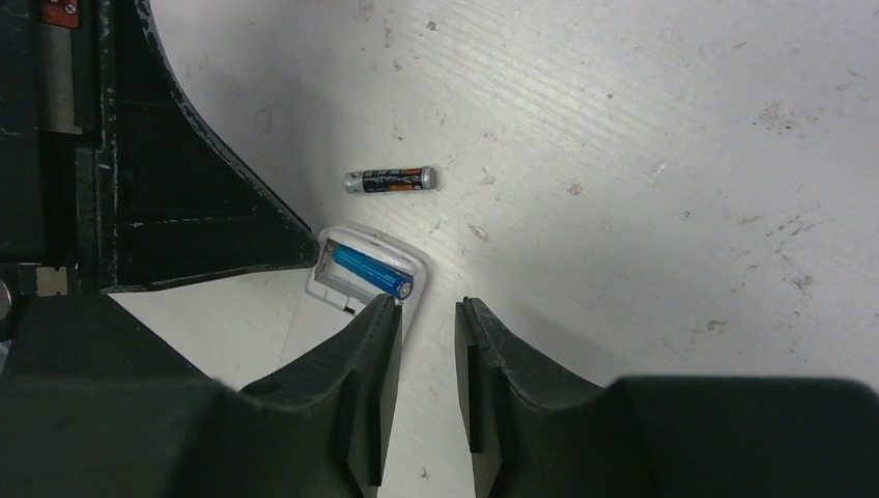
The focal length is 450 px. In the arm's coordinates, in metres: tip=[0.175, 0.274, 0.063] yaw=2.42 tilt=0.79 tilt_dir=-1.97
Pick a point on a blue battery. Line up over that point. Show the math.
Blue battery: at (379, 274)
Where the gripper would land: (468, 272)
Gap right in the picture ≈ -0.035 m
Gap up in the picture ≈ -0.001 m
Picture right, in the arm's axes = (cos(yaw), sin(yaw)) = (cos(2.42), sin(2.42)) = (-0.751, 0.661)
Picture up, in the arm's axes = (-sin(yaw), cos(yaw)) = (-0.661, -0.751)
Move = gap right · picture right + gap up · picture up = -0.035 · (-0.751, 0.661) + (-0.001) · (-0.661, -0.751) = (0.027, -0.022) m
Target = tip + move = (0.175, 0.274) + (0.027, -0.022) = (0.202, 0.252) m
Distance to move = √(0.027² + (-0.022)²) = 0.035 m
Lined up before moving (within 0.02 m)? 0.035 ≥ 0.02, so no
